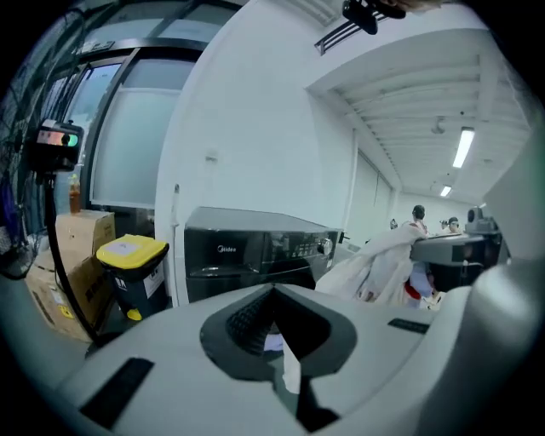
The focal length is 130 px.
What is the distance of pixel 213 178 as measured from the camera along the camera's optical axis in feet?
3.016

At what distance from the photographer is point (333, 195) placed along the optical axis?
1654 millimetres

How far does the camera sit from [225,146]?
2.985 ft

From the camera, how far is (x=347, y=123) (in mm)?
1618

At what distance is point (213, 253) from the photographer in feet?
0.986

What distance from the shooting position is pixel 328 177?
153.8 centimetres

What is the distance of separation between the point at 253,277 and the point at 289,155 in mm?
1193

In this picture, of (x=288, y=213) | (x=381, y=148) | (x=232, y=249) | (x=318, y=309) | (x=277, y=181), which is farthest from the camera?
(x=381, y=148)

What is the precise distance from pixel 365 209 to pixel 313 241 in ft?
9.572

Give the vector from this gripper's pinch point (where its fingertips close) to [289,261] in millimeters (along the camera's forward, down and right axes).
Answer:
(299, 90, 53)

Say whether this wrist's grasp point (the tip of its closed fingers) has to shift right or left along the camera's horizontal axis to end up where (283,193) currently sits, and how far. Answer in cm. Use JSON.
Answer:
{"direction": "right", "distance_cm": 10.8}

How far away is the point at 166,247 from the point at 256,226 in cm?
81.2

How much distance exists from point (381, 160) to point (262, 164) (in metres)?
3.316

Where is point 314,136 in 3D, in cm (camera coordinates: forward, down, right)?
(131.6, -96.2, 50.7)

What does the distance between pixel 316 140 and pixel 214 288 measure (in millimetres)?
1663

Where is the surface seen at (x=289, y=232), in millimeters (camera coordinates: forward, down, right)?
(391, 44, 55)

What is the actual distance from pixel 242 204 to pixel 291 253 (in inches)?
30.23

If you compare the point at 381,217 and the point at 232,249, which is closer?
the point at 232,249

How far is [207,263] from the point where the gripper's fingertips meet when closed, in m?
0.260

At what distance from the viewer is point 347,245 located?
1807 millimetres

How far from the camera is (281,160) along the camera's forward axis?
1.168 metres

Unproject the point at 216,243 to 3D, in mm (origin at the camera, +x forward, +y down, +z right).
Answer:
(301, 63, -135)

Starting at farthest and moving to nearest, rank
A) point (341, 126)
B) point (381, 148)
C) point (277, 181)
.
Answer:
point (381, 148) → point (341, 126) → point (277, 181)

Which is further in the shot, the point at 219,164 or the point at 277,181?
the point at 277,181

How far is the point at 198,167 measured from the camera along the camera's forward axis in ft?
2.794

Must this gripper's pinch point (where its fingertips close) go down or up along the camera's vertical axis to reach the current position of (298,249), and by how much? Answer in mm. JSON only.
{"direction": "down", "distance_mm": 49}
